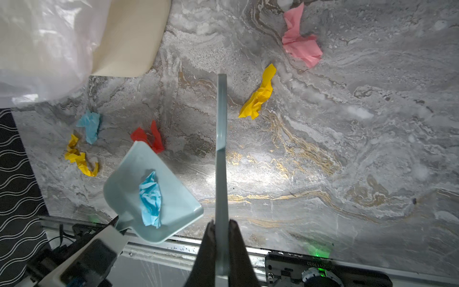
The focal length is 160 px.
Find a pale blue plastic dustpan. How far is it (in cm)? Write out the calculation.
Pixel: (182, 210)
Opposite edges: (116, 169), (174, 233)
Size in pixels = sqrt((174 - 116)**2 + (233 - 169)**2) = 86 px
True size ~ 12.6 cm
Depth = focal length * true size / size in pixels = 160 * 12.6 / 86 = 23.4 cm
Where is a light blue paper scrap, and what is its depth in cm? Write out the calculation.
Pixel: (150, 192)
Opposite edges: (148, 175), (153, 225)
Size in pixels = sqrt((153 - 148)**2 + (225 - 175)**2) = 50 px
True size ~ 8.1 cm
Depth = focal length * true size / size in pixels = 160 * 8.1 / 50 = 25.9 cm
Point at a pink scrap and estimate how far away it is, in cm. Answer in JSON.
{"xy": [303, 48], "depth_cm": 21.8}
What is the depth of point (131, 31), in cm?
22.7
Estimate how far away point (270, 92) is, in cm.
24.8
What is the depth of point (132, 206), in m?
0.265
